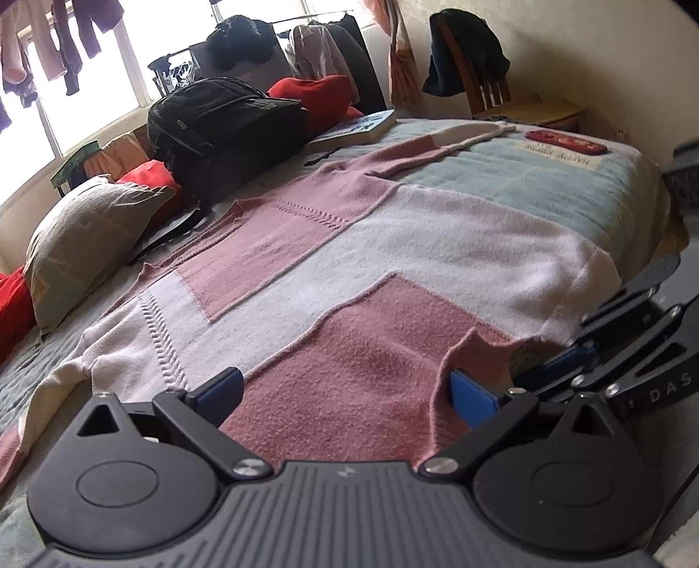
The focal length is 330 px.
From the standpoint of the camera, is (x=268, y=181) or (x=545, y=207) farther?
(x=268, y=181)

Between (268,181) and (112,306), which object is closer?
(112,306)

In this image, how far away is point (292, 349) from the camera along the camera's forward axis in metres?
0.227

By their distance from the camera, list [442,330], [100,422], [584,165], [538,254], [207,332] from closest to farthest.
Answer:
[100,422], [442,330], [538,254], [207,332], [584,165]

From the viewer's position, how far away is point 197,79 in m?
1.356

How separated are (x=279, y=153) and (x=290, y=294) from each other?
0.578 m

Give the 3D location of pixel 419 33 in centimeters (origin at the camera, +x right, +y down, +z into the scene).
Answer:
(44.0, -157.1, 145.9)

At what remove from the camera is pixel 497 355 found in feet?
0.524

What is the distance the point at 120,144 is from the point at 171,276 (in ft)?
5.335

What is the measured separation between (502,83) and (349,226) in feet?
4.647

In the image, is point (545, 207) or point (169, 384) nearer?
point (169, 384)

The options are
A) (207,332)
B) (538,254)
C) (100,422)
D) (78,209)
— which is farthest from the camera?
(78,209)

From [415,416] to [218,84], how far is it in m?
0.909

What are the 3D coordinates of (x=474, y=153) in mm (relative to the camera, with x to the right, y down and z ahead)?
(212, -232, 473)

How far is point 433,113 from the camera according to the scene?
1.831 meters

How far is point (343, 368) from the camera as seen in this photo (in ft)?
0.671

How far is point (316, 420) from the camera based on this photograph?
0.592ft

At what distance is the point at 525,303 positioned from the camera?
0.679ft

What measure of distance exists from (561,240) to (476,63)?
1.220m

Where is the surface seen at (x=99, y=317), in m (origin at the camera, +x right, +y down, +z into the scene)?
(-0.409, 0.039, 0.426)

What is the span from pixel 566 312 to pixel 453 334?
3.52 inches

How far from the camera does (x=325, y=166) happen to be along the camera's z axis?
521mm

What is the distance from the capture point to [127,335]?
1.019 feet
